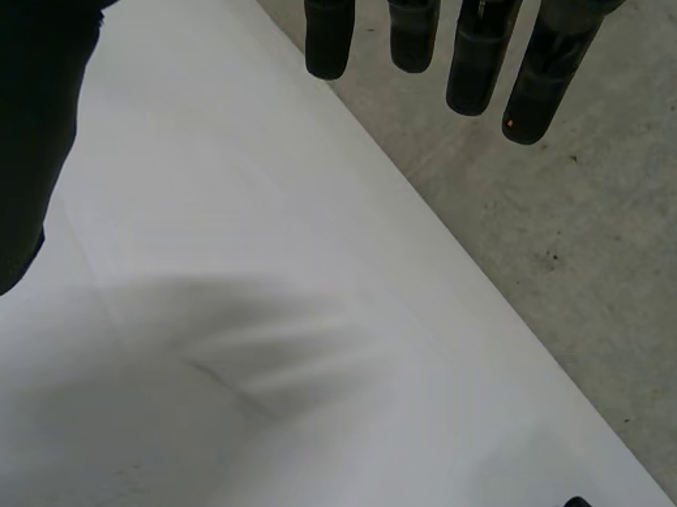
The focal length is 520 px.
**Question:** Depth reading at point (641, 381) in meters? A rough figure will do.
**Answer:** 0.58 metres

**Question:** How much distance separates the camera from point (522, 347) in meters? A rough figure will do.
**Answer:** 0.55 metres

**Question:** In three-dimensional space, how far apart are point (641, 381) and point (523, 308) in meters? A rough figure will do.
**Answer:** 0.14 metres

